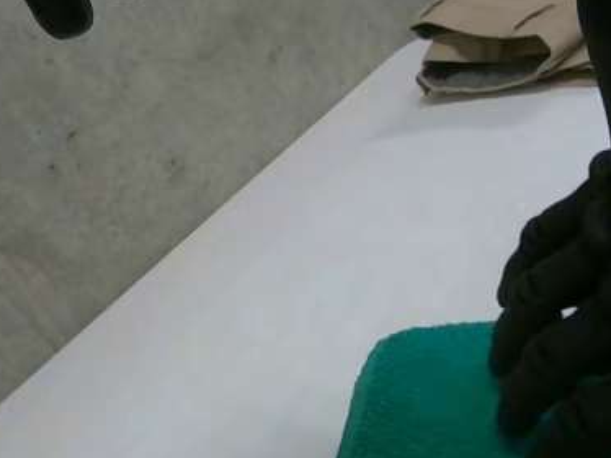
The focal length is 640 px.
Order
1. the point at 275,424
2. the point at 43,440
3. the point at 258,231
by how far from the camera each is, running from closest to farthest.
1. the point at 275,424
2. the point at 43,440
3. the point at 258,231

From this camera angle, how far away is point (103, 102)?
0.688 meters

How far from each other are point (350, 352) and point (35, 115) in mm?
439

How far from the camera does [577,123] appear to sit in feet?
1.538

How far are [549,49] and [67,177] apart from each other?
48.8 centimetres

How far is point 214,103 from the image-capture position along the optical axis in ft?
2.528

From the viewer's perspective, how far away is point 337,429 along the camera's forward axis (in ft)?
1.117

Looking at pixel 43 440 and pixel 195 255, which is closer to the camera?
pixel 43 440

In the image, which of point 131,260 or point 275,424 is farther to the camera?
point 131,260

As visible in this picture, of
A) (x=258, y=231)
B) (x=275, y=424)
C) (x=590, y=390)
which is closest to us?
(x=590, y=390)

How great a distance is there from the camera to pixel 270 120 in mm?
821

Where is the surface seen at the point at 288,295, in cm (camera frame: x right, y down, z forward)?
(-1.3, 4.9, 48.7)

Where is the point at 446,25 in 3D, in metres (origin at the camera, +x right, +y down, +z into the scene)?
(0.138, -0.199, 0.609)

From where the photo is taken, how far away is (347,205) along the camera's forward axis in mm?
566

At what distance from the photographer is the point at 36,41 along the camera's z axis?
64.4 cm

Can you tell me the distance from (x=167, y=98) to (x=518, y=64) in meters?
0.388

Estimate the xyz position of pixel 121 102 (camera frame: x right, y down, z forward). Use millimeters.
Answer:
(-202, -140, 700)

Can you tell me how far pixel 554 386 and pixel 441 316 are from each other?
17.3 cm

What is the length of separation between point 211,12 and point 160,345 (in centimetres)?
42.7

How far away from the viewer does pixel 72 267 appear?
2.206 ft

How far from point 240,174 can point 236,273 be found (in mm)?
246

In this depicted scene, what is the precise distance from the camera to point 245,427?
0.383m

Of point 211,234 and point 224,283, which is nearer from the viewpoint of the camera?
point 224,283
